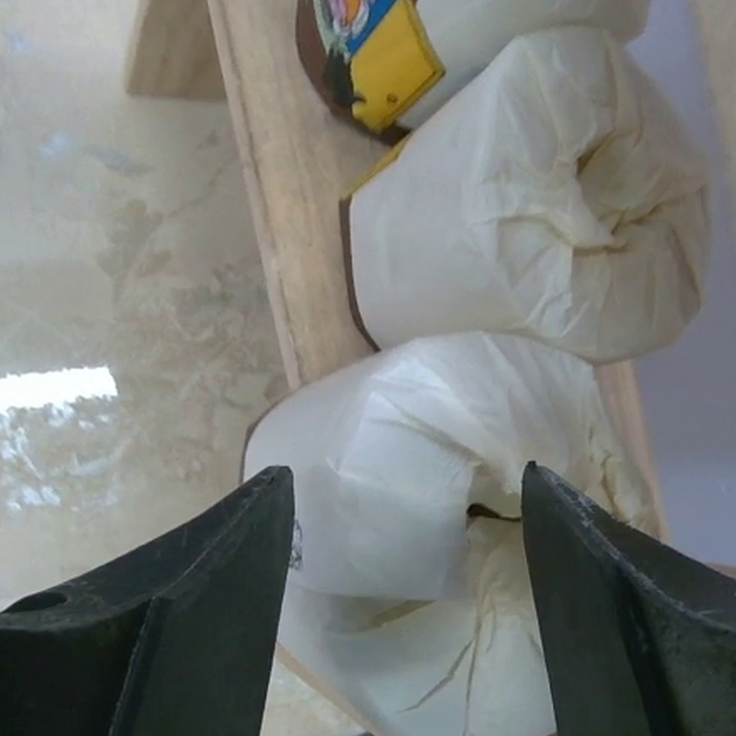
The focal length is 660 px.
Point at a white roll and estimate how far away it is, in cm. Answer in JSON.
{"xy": [542, 213], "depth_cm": 19.4}
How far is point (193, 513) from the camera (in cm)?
45.3
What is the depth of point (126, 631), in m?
0.06
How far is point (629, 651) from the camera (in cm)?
7.5
